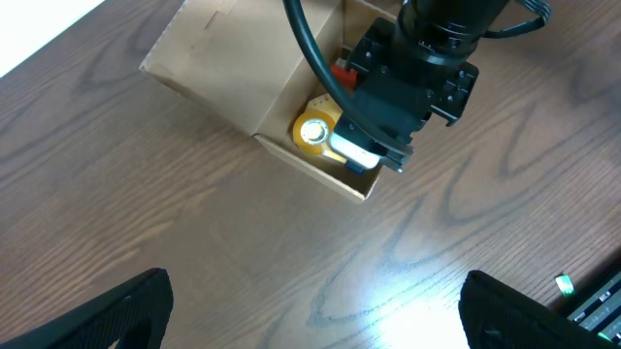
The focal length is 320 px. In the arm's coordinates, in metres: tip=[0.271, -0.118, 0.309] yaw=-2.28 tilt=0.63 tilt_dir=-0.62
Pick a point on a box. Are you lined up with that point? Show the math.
Box: at (225, 57)
Where the gripper would land if lowered vertically: (327, 243)
Error right in the image ≈ -0.115 m
Error up in the image ≈ 0.209 m
Image right, in the arm's axes = (cos(yaw), sin(yaw)) = (cos(-2.28), sin(-2.28)) = (-0.651, -0.759)
Image up, in the arm's axes = (-sin(yaw), cos(yaw)) = (0.759, -0.651)
Move = error right × image right + error up × image up = -0.115 × (-0.651, -0.759) + 0.209 × (0.759, -0.651) = (0.233, -0.049) m
Target = tip + move = (0.271, -0.118) + (0.233, -0.049) = (0.504, -0.167) m
Length of the move = √(0.233² + (-0.049)²) = 0.238 m
Lined up (within 0.02 m)? 0.238 ≥ 0.02, so no
